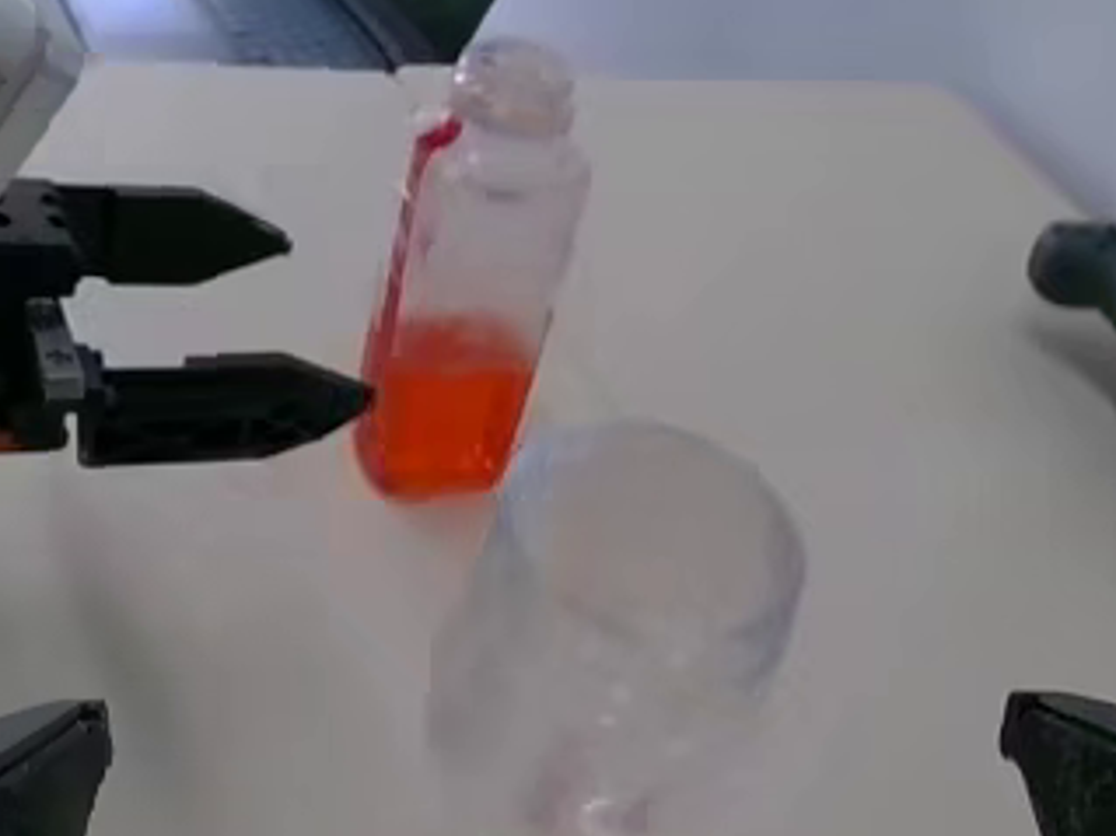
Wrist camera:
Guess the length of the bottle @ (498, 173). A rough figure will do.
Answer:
Approx. 6 inches.
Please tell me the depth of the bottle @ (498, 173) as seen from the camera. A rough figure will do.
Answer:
Approx. 16 inches.
